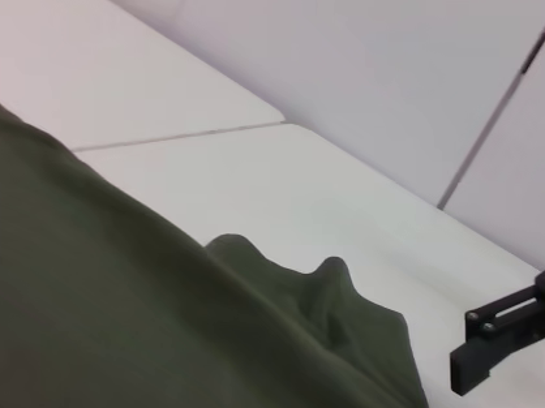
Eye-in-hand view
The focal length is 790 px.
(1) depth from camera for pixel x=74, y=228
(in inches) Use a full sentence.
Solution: From the lens, pixel x=74, y=228 is about 18.3 in away.
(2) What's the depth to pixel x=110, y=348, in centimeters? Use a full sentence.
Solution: Measured from the camera, pixel x=110, y=348 is 38.3 cm away.
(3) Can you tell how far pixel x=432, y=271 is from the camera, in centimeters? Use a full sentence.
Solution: Pixel x=432, y=271 has a depth from the camera of 67.1 cm.
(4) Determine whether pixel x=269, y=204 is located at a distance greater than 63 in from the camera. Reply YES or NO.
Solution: NO.
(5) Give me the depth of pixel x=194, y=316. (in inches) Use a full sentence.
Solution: From the viewpoint of this photo, pixel x=194, y=316 is 17.0 in away.
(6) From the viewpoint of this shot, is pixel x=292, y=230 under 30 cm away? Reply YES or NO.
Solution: NO.
